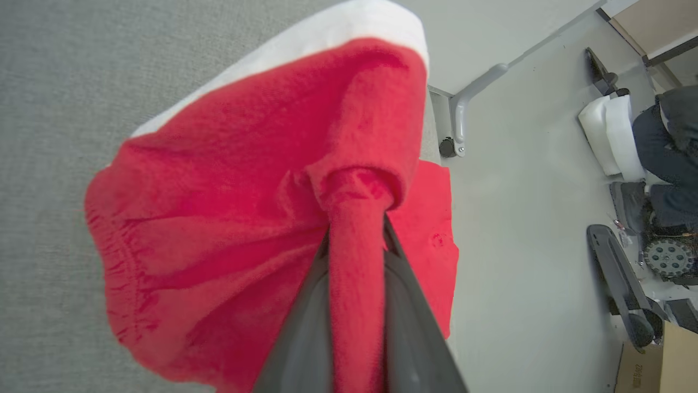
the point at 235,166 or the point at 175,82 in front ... the point at 235,166
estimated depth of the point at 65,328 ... 5.3 in
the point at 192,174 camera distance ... 5.3 in
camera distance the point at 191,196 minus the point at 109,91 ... -1.3 in
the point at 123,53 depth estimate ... 7.0 in
